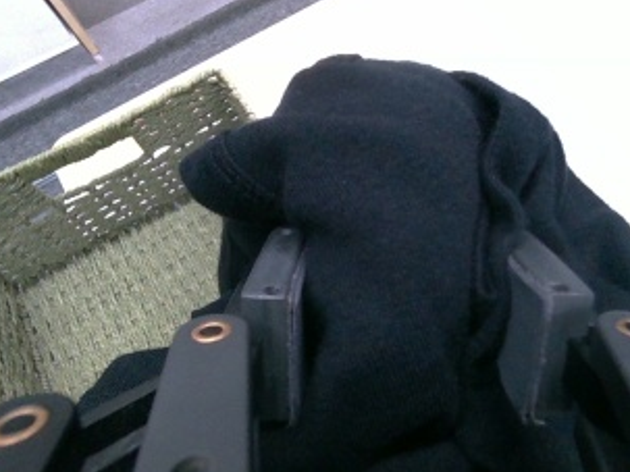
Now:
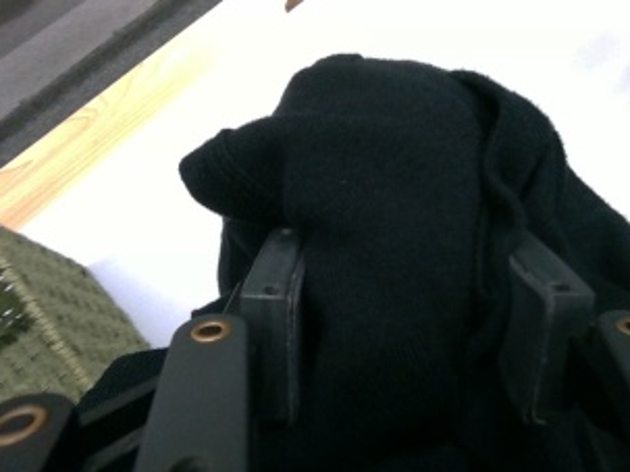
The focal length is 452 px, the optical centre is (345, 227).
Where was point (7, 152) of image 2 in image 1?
[138, 81]
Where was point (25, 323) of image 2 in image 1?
hidden
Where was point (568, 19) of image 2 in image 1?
out of view
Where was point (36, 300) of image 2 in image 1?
hidden
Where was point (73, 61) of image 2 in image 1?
[208, 11]
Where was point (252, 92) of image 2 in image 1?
[416, 39]
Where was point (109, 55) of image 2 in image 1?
[240, 11]
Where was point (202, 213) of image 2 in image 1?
hidden
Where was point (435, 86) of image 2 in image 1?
on the gripper
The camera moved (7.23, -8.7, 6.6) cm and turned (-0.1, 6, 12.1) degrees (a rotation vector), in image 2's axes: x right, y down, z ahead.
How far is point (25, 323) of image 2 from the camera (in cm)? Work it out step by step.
Same point in image 1: hidden, so can't triangulate
Depth ≈ 35.1 cm
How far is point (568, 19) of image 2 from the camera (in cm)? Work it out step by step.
Same point in image 1: out of view, so can't triangulate
Depth ≈ 45.6 cm
